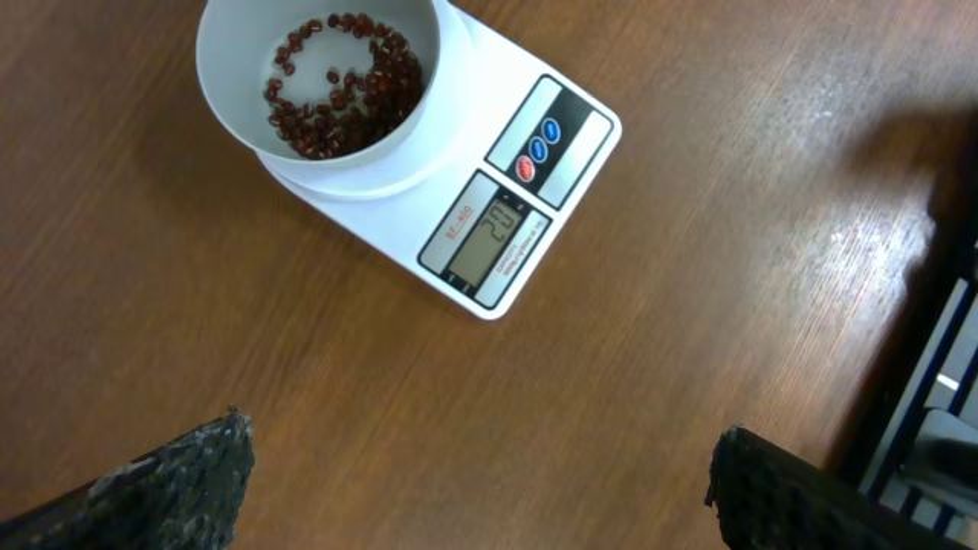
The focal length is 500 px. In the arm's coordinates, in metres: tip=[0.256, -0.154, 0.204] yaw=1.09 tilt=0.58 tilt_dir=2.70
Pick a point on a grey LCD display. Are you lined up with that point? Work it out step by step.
Grey LCD display: at (491, 236)
Spot straight below the gripper: (497, 374)
Error right in the picture ≈ -0.005 m
Error up in the picture ≈ 0.083 m
Picture right, in the arm's axes = (cos(yaw), sin(yaw)) = (cos(1.09), sin(1.09)) = (0.462, 0.887)
Picture up, in the arm's axes = (-sin(yaw), cos(yaw)) = (-0.887, 0.462)
Move = error right × picture right + error up × picture up = -0.005 × (0.462, 0.887) + 0.083 × (-0.887, 0.462) = (-0.076, 0.034) m
Goal = tip + move = (0.256, -0.154) + (-0.076, 0.034) = (0.180, -0.120) m
Length of the move = √((-0.076)² + 0.034²) = 0.083 m
Lined up (within 0.02 m)? 0.083 ≥ 0.02, so no
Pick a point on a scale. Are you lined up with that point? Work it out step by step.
Scale: at (500, 158)
Spot straight below the gripper: (497, 374)
Error right in the picture ≈ 0.001 m
Error up in the picture ≈ 0.130 m
Picture right, in the arm's axes = (cos(yaw), sin(yaw)) = (cos(1.09), sin(1.09)) = (0.462, 0.887)
Picture up, in the arm's axes = (-sin(yaw), cos(yaw)) = (-0.887, 0.462)
Move = error right × picture right + error up × picture up = 0.001 × (0.462, 0.887) + 0.130 × (-0.887, 0.462) = (-0.115, 0.061) m
Goal = tip + move = (0.256, -0.154) + (-0.115, 0.061) = (0.141, -0.093) m
Length of the move = √((-0.115)² + 0.061²) = 0.130 m
Lined up (within 0.02 m)? 0.130 ≥ 0.02, so no
